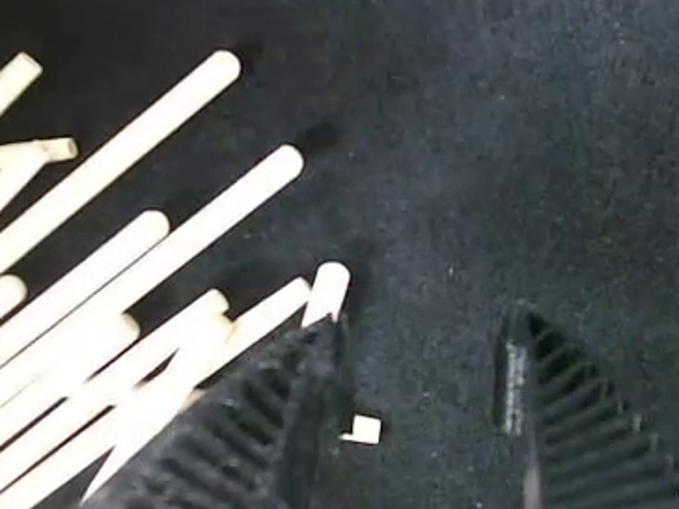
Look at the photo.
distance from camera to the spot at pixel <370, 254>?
15.9 centimeters
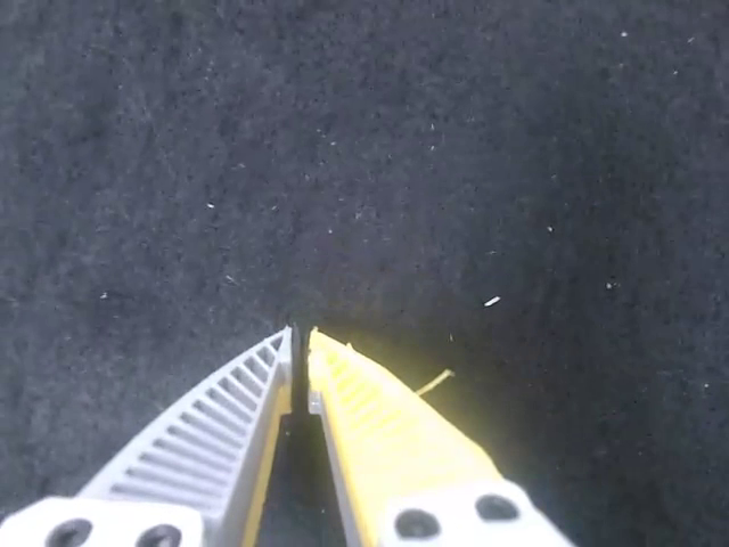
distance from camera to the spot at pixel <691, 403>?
14.2 centimeters
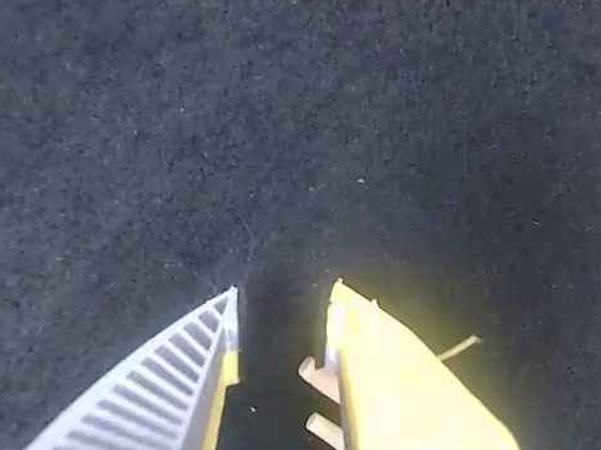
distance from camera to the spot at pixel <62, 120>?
13.0 centimeters
